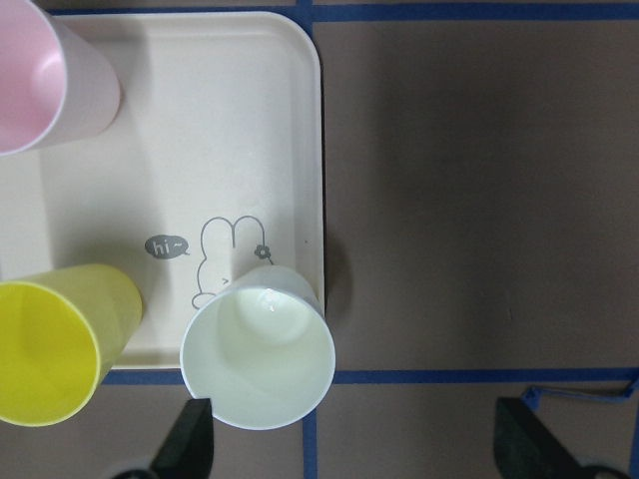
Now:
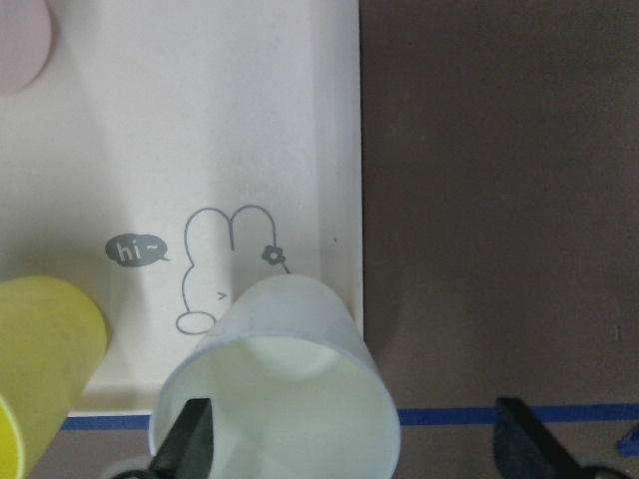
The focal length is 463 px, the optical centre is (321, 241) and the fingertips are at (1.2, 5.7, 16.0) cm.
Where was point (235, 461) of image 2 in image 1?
[233, 386]
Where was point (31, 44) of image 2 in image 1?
[106, 106]
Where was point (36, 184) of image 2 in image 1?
[100, 198]
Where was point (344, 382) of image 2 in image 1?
[310, 342]
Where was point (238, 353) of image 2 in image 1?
[235, 323]
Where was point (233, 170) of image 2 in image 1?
[236, 191]
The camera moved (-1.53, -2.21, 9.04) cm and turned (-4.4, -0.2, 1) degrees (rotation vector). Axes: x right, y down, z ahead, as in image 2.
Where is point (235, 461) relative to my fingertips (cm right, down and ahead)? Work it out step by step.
Match in image 1: (233, 386)
Lens distortion: small
Corrected for the turn = (233, 386) rotated by (4.4, 0.2, -1) degrees = (239, 349)
Parallax in y = 349 - 461 = -112 px
Pixels from centre = 349 - 241 = 108 px
Depth = (focal length * move down - pixels from centre * move ahead) / parallax = (463 * (-2.21) - 108 * 9.04) / (-112) = (-1023.23 - 976.32) / (-112) = -1999.55 / (-112) = 17.9 cm
Right of the camera = (x - centre x) * depth / focal length = (235 - 321) * 17.9 / 463 = -3.3 cm
Down from the camera = (y - centre y) * depth / focal length = (461 - 241) * 17.9 / 463 = 8.5 cm
Offset = (right, down, depth) - fingertips = (-3.3, 8.5, 17.9) - (1.2, 5.7, 16.0) = (-4.5, 2.8, 1.9) cm
Between the fingers? no
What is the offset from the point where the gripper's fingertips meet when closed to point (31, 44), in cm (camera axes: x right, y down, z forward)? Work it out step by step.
Match in image 1: (106, 106)
Lens distortion: small
Corrected for the turn = (106, 106) rotated by (4.4, 0.2, -1) degrees = (100, 71)
Parallax in x = 100 - 31 = 69 px
Pixels from centre = 100 - 321 = -221 px
Depth = (focal length * move right - pixels from centre * move ahead) / parallax = (463 * (-1.53) - (-221) * 9.04) / 69 = (-708.39 - (-1997.84)) / 69 = 1289.45 / 69 = 18.7 cm
Right of the camera = (x - centre x) * depth / focal length = (31 - 321) * 18.7 / 463 = -11.7 cm
Down from the camera = (y - centre y) * depth / focal length = (44 - 241) * 18.7 / 463 = -8.0 cm
Offset = (right, down, depth) - fingertips = (-11.7, -8.0, 18.7) - (1.2, 5.7, 16.0) = (-12.9, -13.7, 2.7) cm
Between the fingers? no
